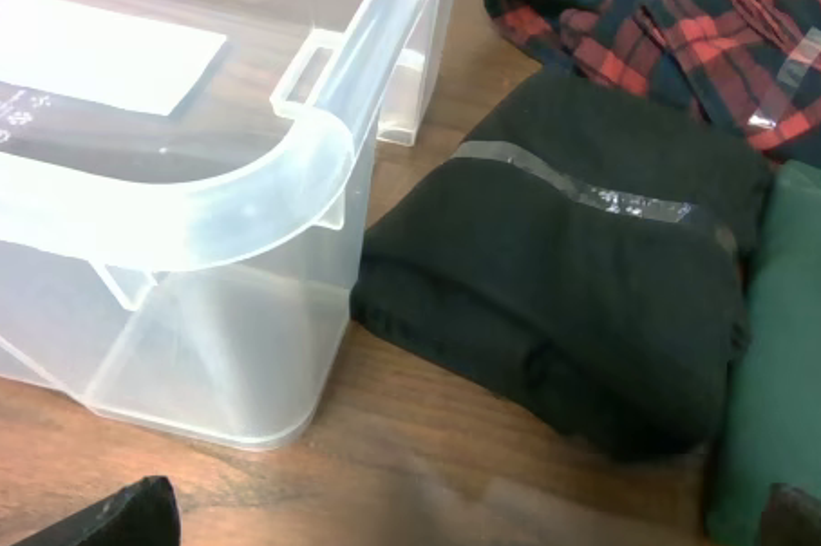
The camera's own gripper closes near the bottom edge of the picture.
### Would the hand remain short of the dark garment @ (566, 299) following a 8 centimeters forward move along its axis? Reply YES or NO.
YES

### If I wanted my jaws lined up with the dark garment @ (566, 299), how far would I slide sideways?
Should be 3.3 centimeters to the right.

